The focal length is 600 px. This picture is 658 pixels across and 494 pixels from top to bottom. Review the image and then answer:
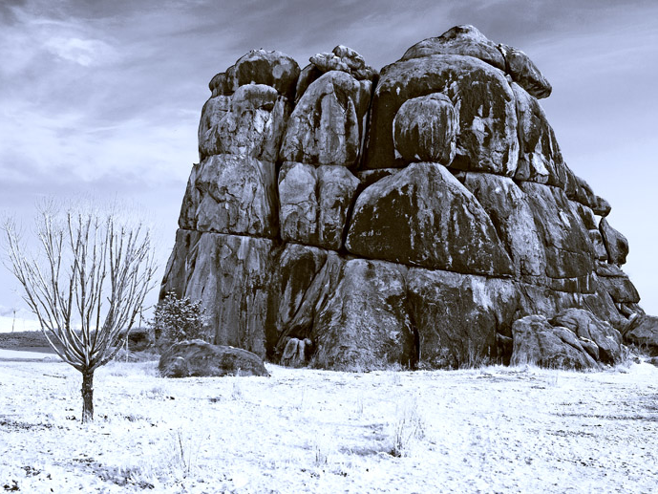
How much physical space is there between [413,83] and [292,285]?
1091 centimetres

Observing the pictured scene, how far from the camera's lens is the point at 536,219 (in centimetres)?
2724

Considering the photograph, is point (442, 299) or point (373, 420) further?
point (442, 299)

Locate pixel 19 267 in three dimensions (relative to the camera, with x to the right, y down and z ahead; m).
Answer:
(-4.84, 0.31, 9.43)

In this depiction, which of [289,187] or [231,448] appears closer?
[231,448]

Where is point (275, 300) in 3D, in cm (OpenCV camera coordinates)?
(-242, 242, 2710)

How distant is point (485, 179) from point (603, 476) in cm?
2089

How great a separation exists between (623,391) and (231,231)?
17.9 m

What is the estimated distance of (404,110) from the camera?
88.0 ft

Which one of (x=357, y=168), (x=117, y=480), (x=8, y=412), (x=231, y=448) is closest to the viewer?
(x=117, y=480)

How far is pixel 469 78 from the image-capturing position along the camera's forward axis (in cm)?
2753

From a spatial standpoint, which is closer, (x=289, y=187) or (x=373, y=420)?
(x=373, y=420)

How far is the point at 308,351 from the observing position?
23878mm

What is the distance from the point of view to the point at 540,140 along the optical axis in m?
29.6

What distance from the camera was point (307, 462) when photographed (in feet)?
24.2

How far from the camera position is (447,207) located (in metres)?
24.7

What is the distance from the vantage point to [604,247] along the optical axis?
36723mm

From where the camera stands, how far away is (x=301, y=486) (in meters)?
6.51

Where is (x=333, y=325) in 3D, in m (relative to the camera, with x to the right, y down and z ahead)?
(0.19, 3.06, 23.34)

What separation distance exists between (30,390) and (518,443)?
974cm

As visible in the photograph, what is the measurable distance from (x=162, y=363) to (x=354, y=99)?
52.1 feet

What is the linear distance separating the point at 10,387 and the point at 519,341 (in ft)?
57.1

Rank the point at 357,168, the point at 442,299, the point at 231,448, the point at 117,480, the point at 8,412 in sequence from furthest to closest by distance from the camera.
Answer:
the point at 357,168
the point at 442,299
the point at 8,412
the point at 231,448
the point at 117,480
